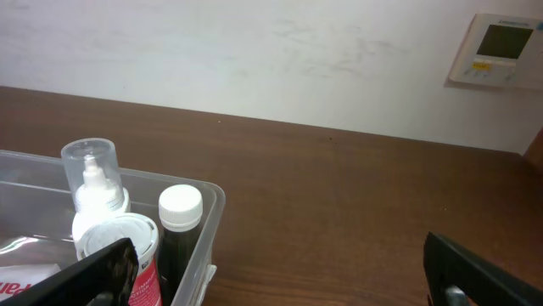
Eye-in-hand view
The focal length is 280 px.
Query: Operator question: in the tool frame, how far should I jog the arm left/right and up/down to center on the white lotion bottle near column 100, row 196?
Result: 4.4in left, 1.2in down.
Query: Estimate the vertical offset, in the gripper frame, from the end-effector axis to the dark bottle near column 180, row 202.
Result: 1.6in down.
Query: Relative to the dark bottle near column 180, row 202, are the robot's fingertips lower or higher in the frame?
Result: Lower.
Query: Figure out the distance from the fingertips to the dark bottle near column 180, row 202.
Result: ~4.5in.
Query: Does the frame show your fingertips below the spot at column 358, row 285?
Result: No.
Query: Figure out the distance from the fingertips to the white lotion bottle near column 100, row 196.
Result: ~5.6in.
